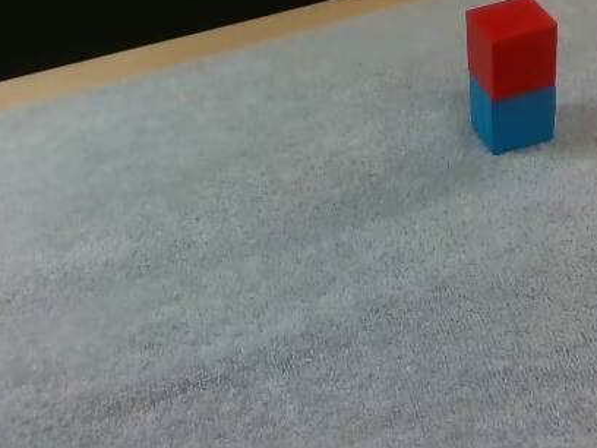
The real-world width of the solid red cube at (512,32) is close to 2.2 inches.
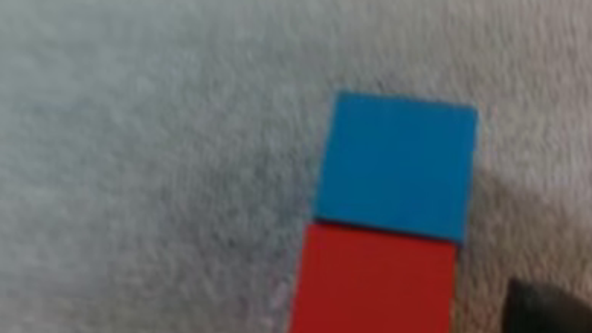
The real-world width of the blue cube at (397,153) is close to 1.5 inches.
